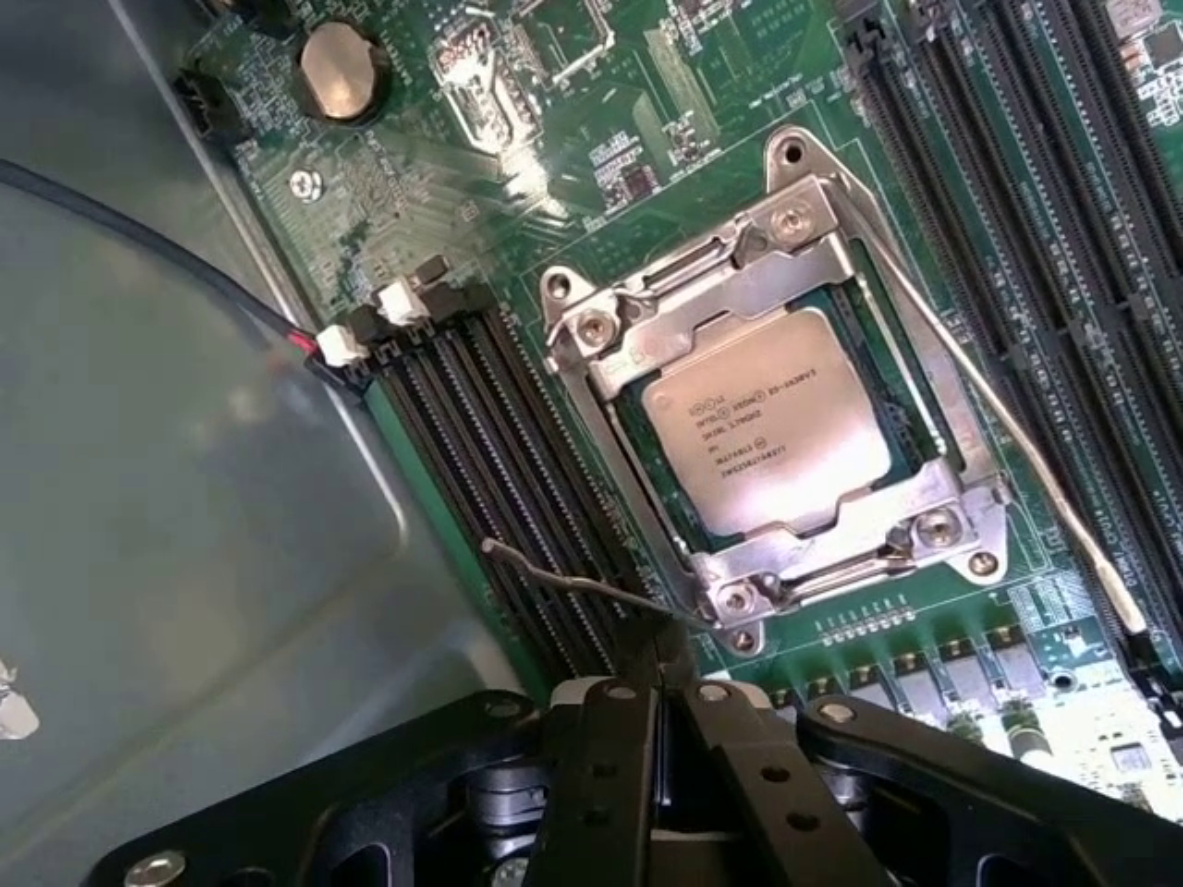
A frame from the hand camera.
Going straight from the cpu at (786, 442) to the green motherboard at (427, 185) covers 0.101 meters.
The z-distance from the camera to the green motherboard is 0.170 meters.
Measured across, the cpu comes to 0.043 meters.
